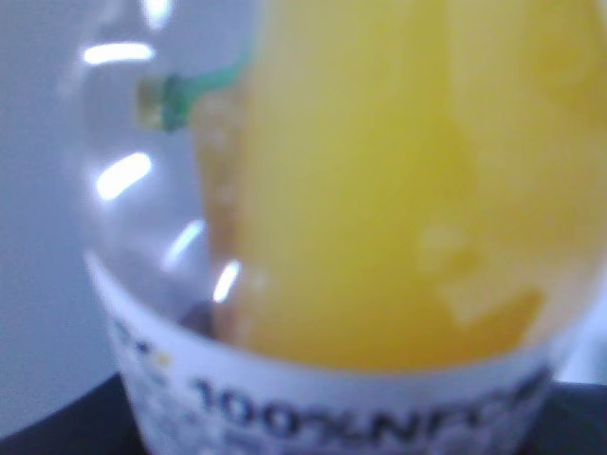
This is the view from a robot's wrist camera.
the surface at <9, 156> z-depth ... 265 mm.
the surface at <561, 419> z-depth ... 72 mm.
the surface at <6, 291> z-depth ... 266 mm.
